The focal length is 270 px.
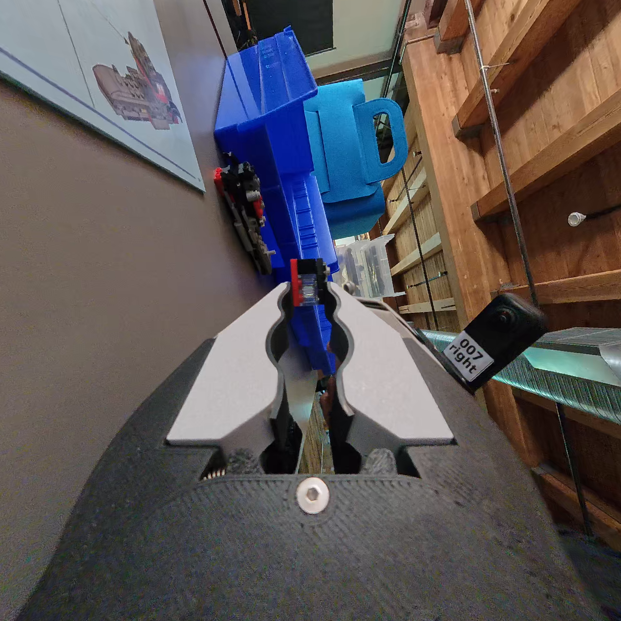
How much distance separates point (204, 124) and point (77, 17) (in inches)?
5.68

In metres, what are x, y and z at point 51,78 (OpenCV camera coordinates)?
(-0.080, -0.071, 0.084)

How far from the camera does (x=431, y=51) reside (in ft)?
12.678

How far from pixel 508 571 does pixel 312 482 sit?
0.033 m

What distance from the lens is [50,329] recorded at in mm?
70

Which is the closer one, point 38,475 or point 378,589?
point 378,589

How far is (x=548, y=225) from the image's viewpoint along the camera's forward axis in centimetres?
289.6

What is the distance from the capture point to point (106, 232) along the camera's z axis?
0.096 m

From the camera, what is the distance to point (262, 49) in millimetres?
377

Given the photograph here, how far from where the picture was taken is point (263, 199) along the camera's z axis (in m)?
0.296

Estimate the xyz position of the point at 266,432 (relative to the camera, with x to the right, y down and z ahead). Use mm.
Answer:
(-12, 32, 70)

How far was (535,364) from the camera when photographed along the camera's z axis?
2.152 m

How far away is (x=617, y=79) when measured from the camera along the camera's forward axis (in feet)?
6.824

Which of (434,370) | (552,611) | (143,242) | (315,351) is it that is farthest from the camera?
(315,351)

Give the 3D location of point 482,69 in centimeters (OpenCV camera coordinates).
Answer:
(168.4, -234.9, 266.1)

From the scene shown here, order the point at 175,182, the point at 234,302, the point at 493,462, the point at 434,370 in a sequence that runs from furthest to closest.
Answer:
1. the point at 234,302
2. the point at 175,182
3. the point at 434,370
4. the point at 493,462

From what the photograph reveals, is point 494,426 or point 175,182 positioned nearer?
point 494,426

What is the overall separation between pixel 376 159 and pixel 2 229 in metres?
0.692

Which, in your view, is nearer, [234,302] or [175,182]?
[175,182]

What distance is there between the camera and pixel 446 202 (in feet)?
12.346

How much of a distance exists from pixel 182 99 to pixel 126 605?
0.259 metres

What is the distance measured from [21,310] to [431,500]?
99 mm
